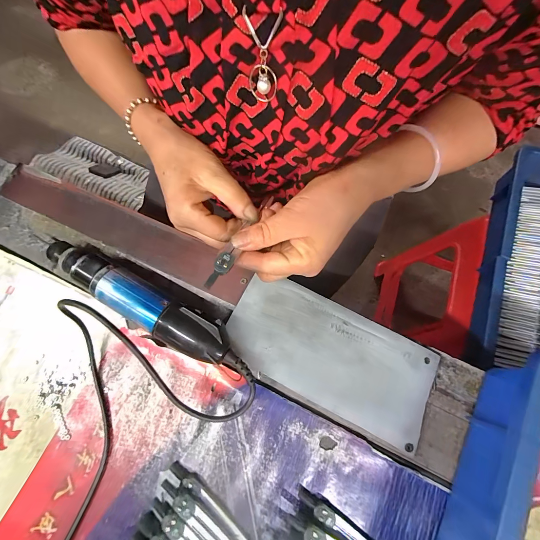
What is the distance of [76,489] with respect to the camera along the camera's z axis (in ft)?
0.80

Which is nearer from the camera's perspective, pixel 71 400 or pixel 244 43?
pixel 244 43

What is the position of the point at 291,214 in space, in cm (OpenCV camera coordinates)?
(1.7, -4.6, 22.4)

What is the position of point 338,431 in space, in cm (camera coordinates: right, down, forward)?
(6.2, 14.7, 25.0)

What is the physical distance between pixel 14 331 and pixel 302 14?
372 mm

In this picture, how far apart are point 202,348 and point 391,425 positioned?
0.18m

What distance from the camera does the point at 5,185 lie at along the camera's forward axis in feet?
1.08

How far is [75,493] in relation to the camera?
0.798 ft

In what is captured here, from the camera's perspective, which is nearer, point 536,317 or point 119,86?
point 119,86

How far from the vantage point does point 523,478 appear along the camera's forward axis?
17.2cm

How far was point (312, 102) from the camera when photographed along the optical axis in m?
0.19

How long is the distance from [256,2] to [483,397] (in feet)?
1.14

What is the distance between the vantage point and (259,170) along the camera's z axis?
0.897 ft

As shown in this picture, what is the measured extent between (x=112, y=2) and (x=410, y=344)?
363mm

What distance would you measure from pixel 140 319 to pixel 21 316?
5.71 inches

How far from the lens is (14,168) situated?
0.33 meters

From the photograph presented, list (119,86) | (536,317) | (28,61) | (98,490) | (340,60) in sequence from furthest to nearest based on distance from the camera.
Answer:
(28,61) → (536,317) → (119,86) → (98,490) → (340,60)

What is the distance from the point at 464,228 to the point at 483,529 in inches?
19.93

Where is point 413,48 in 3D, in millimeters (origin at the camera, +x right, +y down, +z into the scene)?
(84, -129, 160)

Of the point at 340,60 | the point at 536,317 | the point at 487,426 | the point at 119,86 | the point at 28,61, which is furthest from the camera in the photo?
the point at 28,61

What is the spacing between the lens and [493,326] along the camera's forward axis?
370mm

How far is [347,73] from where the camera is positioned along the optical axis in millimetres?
177

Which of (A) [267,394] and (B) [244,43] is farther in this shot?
(A) [267,394]
